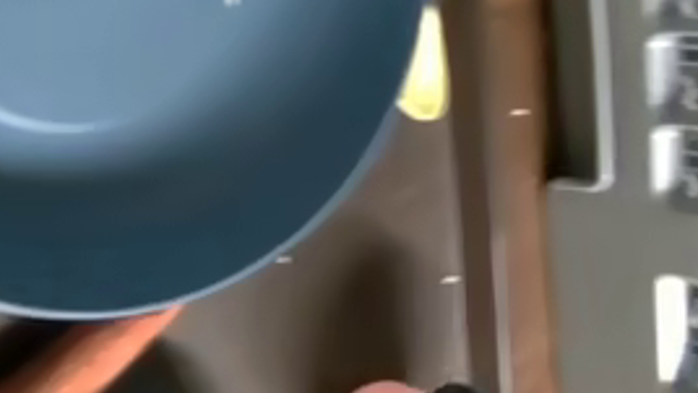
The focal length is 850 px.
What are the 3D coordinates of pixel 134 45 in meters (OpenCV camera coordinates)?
(-0.068, -0.047, 0.259)

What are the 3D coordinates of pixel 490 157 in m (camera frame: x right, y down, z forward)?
(0.063, -0.018, 0.386)

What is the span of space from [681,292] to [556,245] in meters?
0.059

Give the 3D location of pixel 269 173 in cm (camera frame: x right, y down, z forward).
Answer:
(-2.5, -0.8, 26.7)

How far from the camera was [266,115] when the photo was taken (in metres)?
0.277

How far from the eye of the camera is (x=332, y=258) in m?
0.334

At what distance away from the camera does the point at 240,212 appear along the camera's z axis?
0.845ft

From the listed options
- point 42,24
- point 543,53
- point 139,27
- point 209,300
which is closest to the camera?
point 42,24

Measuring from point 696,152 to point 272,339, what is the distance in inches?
7.60

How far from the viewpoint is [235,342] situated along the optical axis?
311mm

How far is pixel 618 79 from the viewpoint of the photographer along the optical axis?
1.201ft

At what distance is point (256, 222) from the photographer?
25.6cm

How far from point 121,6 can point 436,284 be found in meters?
0.191

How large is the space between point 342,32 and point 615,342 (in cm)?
22.8

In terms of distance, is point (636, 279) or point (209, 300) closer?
point (209, 300)

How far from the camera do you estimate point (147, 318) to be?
26.2 centimetres

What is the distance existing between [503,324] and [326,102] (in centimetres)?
18.6

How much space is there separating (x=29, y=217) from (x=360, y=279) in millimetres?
151

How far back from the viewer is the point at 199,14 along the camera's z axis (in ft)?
0.888

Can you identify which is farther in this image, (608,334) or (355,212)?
(608,334)

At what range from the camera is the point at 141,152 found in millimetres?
264

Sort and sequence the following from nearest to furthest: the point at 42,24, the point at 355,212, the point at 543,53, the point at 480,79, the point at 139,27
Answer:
the point at 42,24
the point at 139,27
the point at 355,212
the point at 480,79
the point at 543,53
